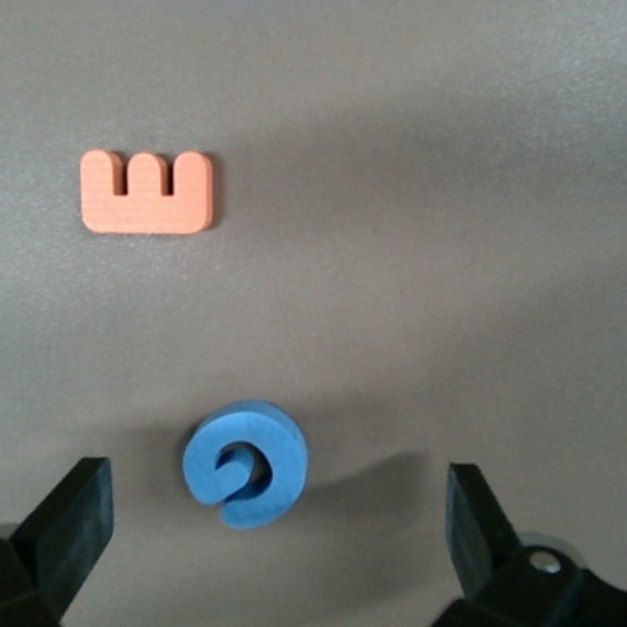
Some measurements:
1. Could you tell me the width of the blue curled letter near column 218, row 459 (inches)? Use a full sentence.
To grasp the blue curled letter near column 218, row 459, the gripper must open about 1.3 in.
